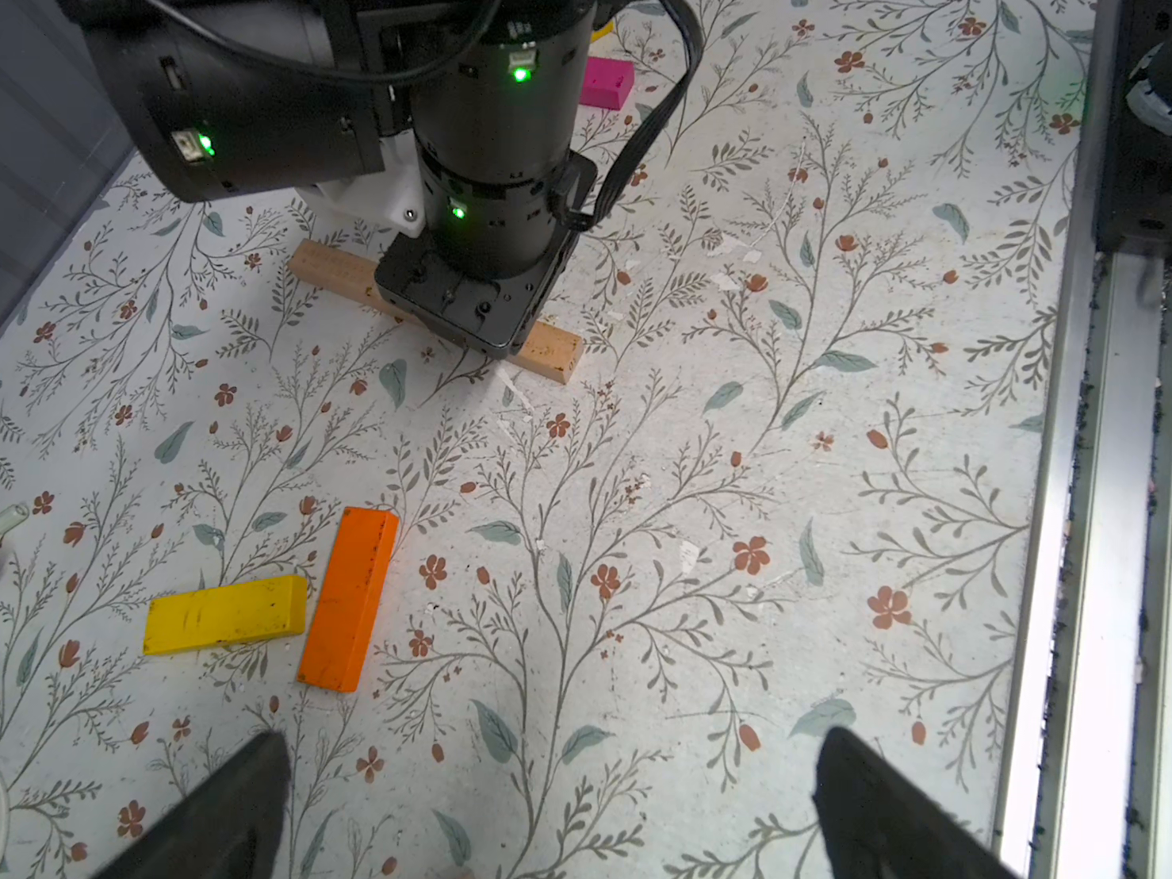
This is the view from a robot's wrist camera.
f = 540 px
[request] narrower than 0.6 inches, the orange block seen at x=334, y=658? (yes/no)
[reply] No
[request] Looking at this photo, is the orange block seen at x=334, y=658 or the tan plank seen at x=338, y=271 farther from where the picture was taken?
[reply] The tan plank
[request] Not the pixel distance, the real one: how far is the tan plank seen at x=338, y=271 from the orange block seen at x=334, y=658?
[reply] ~9.2 inches
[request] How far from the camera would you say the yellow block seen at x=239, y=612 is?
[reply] ~11.5 inches
